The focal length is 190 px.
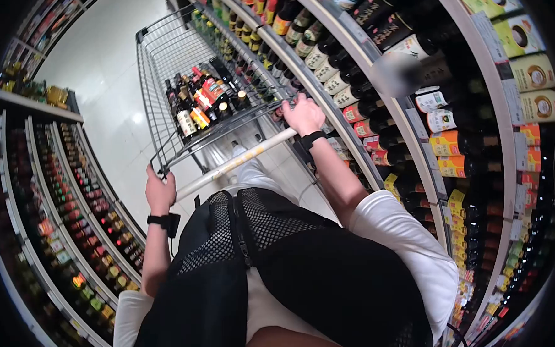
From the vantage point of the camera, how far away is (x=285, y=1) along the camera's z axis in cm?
46.4

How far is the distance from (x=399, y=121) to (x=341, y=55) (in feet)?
0.899

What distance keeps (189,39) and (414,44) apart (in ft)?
3.760

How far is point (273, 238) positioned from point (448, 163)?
525 millimetres

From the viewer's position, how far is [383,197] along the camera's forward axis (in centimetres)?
29.5

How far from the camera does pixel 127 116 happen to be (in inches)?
48.92

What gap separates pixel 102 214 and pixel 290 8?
178.5 centimetres

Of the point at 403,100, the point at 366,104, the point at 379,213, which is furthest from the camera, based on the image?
the point at 366,104

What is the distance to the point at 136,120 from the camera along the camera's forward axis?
1.292m

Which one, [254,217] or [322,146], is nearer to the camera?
[254,217]

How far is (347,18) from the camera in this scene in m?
0.343

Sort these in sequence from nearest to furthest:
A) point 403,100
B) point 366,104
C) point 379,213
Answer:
point 379,213, point 403,100, point 366,104

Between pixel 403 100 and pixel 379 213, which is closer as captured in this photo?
pixel 379 213

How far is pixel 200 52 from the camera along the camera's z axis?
899mm

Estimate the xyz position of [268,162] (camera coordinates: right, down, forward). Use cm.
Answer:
(-7.3, -8.6, 150.5)

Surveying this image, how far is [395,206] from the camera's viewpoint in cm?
26.7

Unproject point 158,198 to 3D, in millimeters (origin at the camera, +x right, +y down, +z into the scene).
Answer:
(-300, 64, 419)

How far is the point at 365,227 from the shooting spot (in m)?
0.277

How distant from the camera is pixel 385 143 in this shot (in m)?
0.613

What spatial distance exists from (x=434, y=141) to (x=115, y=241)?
5.965ft

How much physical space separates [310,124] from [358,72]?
0.849 ft

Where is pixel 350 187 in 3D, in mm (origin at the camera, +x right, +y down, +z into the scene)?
(161, 32, 403)
